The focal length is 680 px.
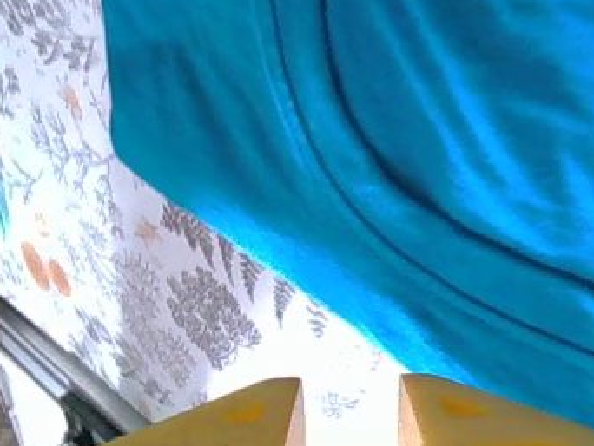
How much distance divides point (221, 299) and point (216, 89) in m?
0.131

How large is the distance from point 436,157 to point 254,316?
6.42 inches

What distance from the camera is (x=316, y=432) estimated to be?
0.971ft

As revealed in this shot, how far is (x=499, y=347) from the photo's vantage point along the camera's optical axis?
0.162m

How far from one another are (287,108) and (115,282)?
9.78 inches

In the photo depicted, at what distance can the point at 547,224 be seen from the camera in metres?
0.138

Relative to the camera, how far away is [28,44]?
1.187 feet

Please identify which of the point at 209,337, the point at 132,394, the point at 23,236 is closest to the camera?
the point at 209,337

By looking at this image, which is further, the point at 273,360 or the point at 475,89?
the point at 273,360

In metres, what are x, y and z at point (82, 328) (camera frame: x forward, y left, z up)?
(0.472, 0.142, -0.069)

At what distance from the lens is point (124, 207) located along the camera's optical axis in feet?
1.150

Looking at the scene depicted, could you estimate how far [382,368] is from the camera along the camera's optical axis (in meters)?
0.243

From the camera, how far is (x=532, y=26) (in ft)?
0.386

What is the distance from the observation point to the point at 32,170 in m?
0.430

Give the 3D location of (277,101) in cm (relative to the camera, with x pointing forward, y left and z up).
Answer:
(18.2, 0.5, 3.3)

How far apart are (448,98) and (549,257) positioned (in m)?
0.040

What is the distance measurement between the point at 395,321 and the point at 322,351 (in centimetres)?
8.9

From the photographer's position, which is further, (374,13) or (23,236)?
(23,236)

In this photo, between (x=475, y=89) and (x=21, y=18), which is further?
(x=21, y=18)

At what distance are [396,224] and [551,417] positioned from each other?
0.093 m

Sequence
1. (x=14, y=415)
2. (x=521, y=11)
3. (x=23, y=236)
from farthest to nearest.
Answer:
(x=14, y=415) > (x=23, y=236) > (x=521, y=11)

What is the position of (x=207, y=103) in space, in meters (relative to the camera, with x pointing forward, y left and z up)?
(0.210, 0.027, 0.037)

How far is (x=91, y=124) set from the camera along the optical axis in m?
0.342
